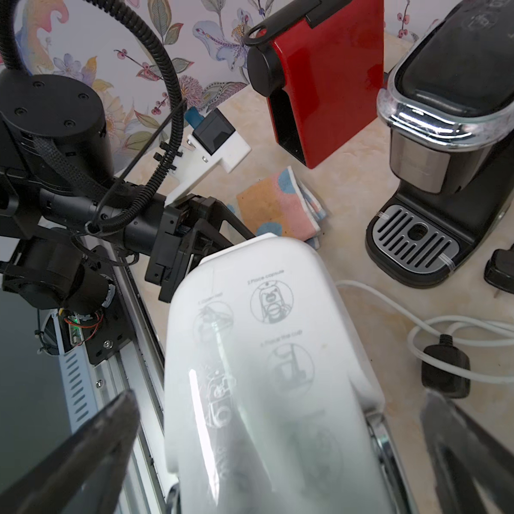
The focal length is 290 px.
**how do i move the hand so it points straight at the black coffee machine at (478, 95), left/right and up/down
(in cm)**
right: 13.1 centimetres, up: 8.6 centimetres

**What lateral offset separates the red coffee machine at (315, 47) from the gripper's fingertips? (in cm)**
right: 4.5 centimetres

**Would you say the end effector should go up or down, in its camera view, to point directly at the red coffee machine at (315, 47)?**
up

